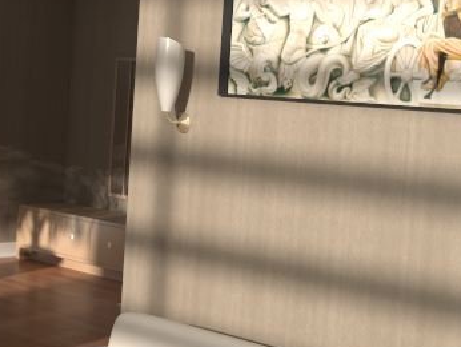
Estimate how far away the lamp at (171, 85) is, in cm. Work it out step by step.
Edge pixels: (170, 38), (178, 132)
Real span ≈ 35.2 cm
Span in pixels = √((178 - 170)² + (132 - 38)²) = 94 px
Focal length ≈ 1180 px
Distance from the camera = focal length · real span / span in pixels = 1180 · 35.2 / 94 = 441.9 cm
